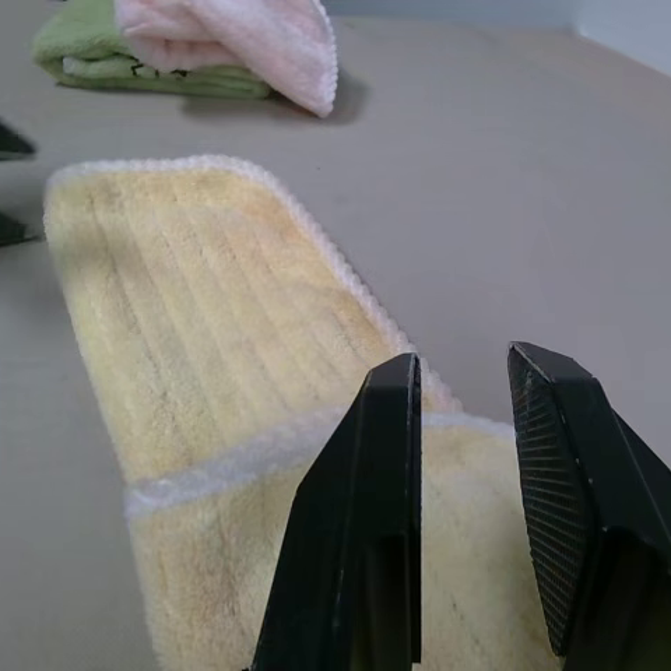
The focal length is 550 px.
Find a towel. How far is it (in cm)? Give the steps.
Pixel: (283, 38)
Edges: (141, 58), (336, 58)
Apparent size = 336 - 141 = 195 px
True size ≈ 13.7 cm
Distance = focal length × true size / apparent size = 550 × 13.7 / 195 = 38.6 cm
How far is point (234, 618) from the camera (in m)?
0.118
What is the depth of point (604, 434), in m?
0.069
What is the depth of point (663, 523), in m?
0.060
